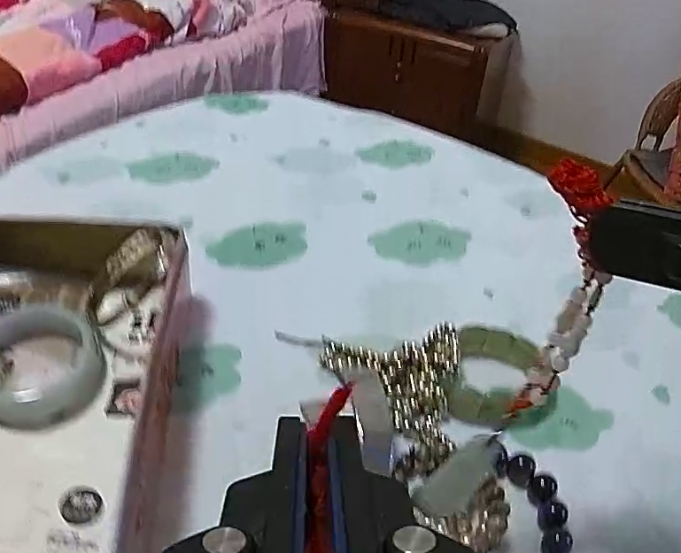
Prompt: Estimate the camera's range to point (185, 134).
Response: 0.454 meters

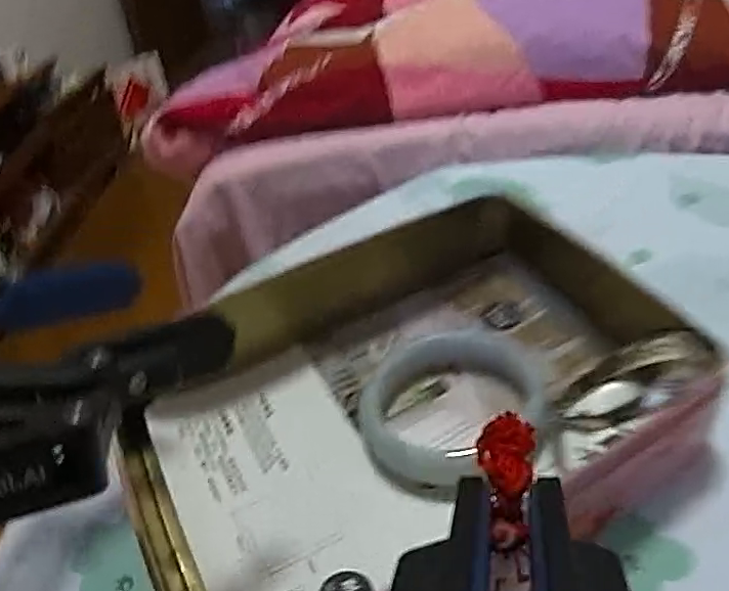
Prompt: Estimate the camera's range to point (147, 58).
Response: 2.930 meters

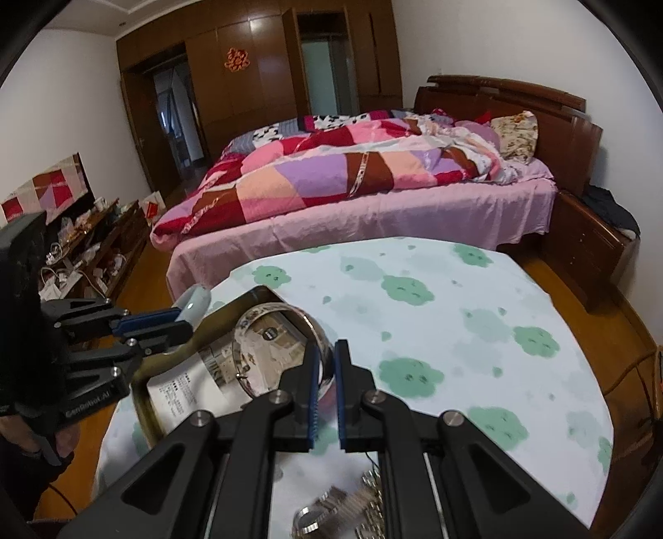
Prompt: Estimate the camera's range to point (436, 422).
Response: 0.066 meters

